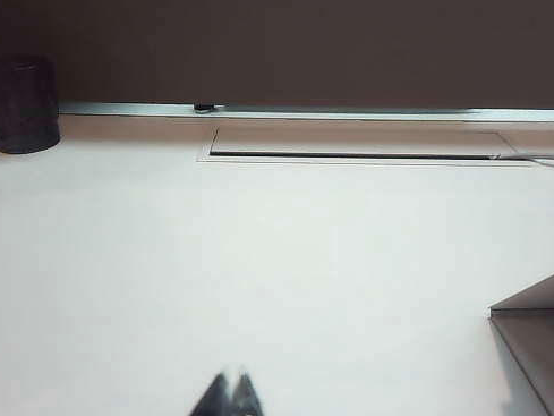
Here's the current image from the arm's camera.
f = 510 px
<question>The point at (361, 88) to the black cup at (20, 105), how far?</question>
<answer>0.427m.</answer>
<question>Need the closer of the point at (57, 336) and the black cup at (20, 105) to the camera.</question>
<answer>The point at (57, 336).</answer>
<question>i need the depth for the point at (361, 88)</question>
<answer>0.699m.</answer>
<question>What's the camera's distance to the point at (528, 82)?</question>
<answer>0.680m.</answer>
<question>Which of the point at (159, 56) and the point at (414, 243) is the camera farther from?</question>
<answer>The point at (159, 56).</answer>
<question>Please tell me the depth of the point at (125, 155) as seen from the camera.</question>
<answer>0.607m.</answer>
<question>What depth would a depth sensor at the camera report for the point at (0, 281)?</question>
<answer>0.389m.</answer>
